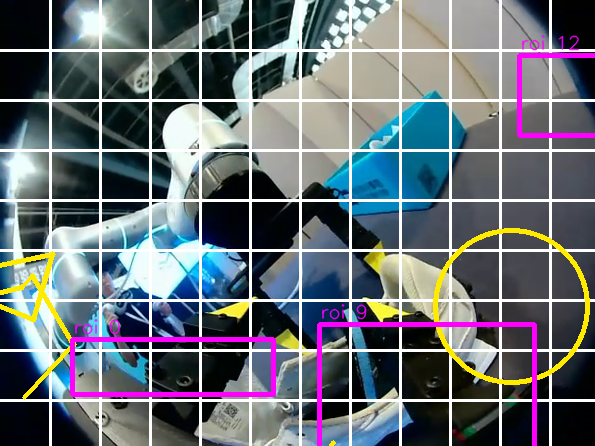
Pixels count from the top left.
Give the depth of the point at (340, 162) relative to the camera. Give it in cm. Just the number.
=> 174.9
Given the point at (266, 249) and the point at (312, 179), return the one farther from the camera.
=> point at (312, 179)
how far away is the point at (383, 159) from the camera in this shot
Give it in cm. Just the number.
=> 30.6
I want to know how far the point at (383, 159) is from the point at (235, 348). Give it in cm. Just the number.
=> 33.2
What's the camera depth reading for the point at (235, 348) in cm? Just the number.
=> 7.3
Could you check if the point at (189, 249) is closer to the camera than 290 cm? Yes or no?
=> Yes.
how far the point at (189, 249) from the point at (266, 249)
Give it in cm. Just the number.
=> 175.7
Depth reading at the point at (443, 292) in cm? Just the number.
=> 8.4
